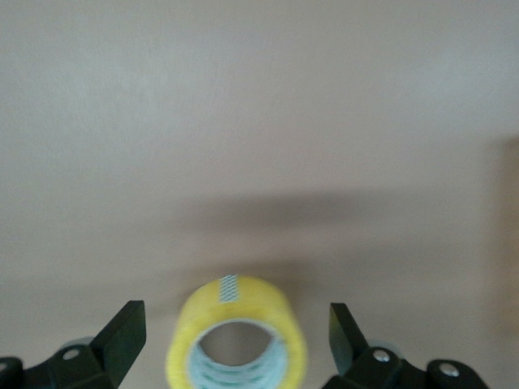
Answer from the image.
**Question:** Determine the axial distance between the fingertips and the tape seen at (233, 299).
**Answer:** 0.071 m

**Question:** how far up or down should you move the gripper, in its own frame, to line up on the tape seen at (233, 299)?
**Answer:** down by 0.027 m

